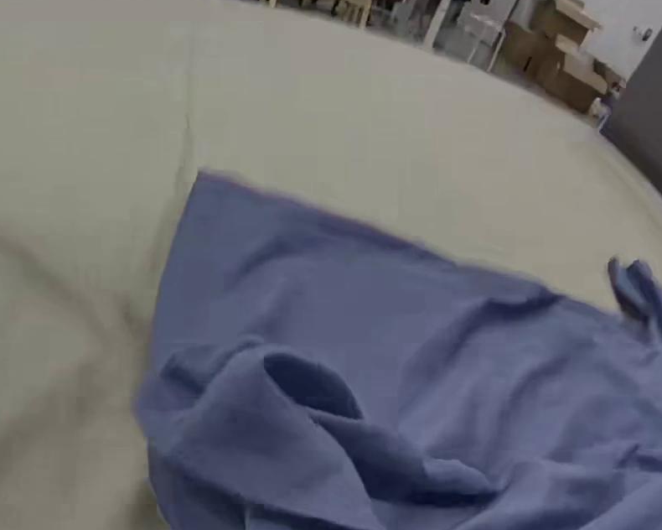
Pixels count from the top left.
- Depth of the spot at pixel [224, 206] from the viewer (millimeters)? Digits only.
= 341
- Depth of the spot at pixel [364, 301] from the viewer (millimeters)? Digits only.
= 320
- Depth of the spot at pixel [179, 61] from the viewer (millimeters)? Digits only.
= 584
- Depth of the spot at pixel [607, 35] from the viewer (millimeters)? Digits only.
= 5649
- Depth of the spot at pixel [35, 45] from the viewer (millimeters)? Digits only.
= 550
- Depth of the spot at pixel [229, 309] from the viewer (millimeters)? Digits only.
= 271
